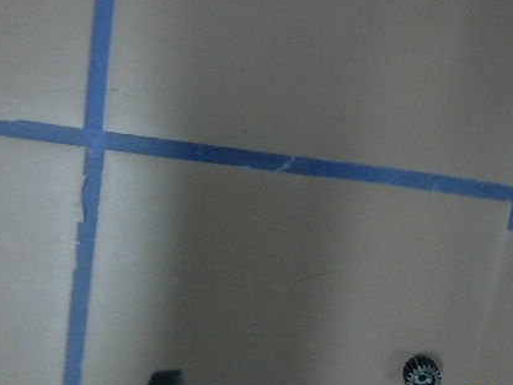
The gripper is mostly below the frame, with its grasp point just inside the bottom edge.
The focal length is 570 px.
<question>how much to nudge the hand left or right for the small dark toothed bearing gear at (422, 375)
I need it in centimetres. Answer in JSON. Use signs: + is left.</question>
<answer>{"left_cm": -5.5}</answer>
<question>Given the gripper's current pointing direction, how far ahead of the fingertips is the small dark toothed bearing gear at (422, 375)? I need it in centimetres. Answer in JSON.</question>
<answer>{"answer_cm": 17.8}</answer>
